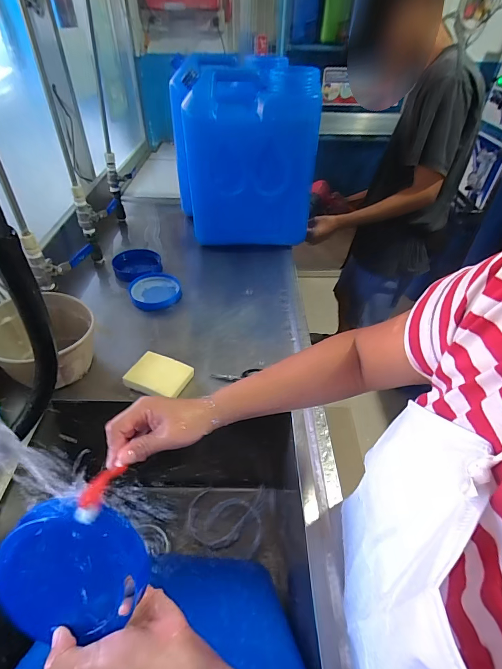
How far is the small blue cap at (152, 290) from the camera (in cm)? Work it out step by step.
Opposite edges: (128, 291), (181, 291)
Actual span: about 12.7 cm
Span in pixels = 181 - 128 = 53 px
Focal length: about 340 px
Distance from the camera = focal length * actual span / span in pixels = 340 * 12.7 / 53 = 81.5 cm
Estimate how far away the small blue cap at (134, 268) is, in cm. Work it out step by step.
Opposite edges: (113, 271), (160, 255)
Actual span: about 12.7 cm
Span in pixels = sqrt((160 - 113)^2 + (271 - 255)^2) = 50 px
Distance from the camera = focal length * actual span / span in pixels = 340 * 12.7 / 50 = 86.4 cm
